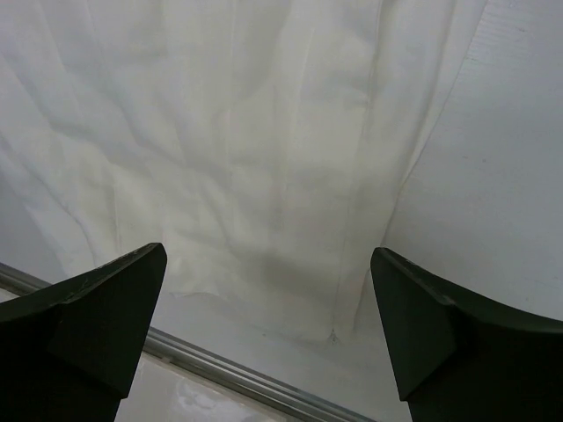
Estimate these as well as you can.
From where the picture was taken, pixel 283,50 is about 229 millimetres away.
Measured from the camera, pixel 301,58 is 228 millimetres away.
The extra depth of pixel 221,405 over pixel 293,199 is 73 millimetres.
Judging by eye, pixel 118,32 is 258 millimetres from the camera.
Between pixel 441,367 and pixel 426,145, the nearer to the camera turns out to be pixel 441,367.
